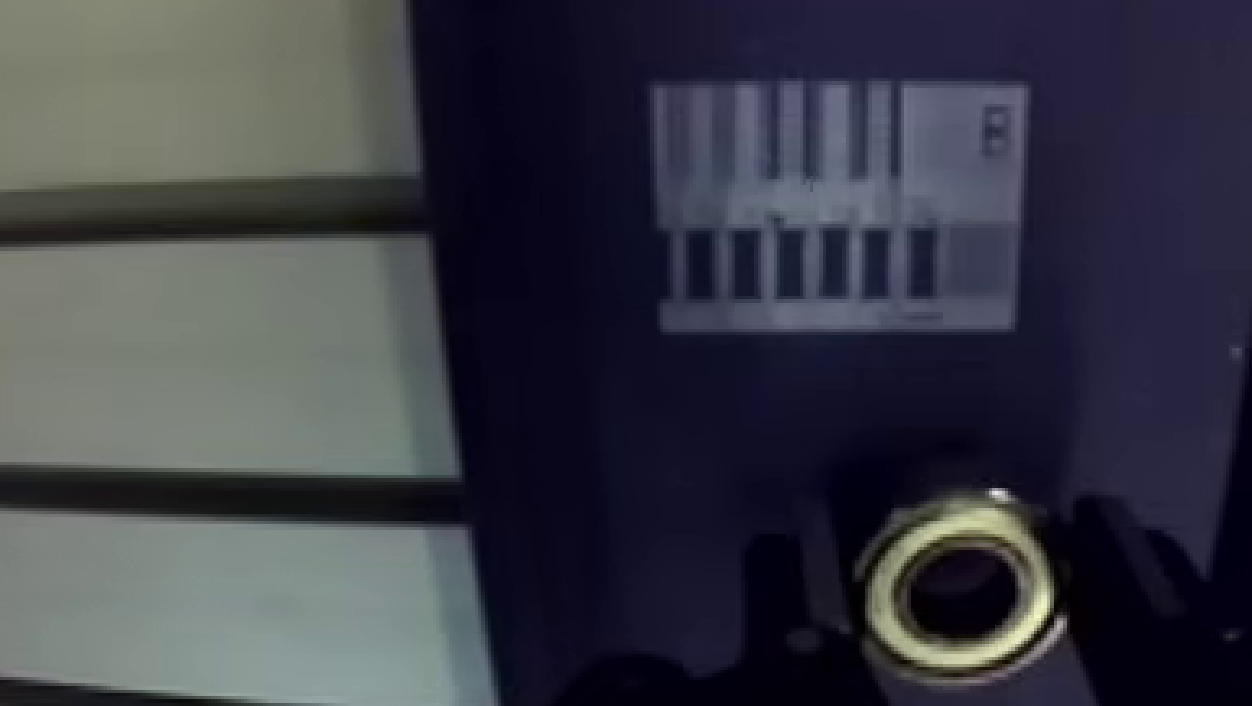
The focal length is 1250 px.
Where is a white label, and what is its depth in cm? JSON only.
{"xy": [837, 187], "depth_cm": 16.5}
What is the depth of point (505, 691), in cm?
17.5
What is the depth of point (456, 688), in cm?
21.5
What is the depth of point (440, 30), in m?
0.132
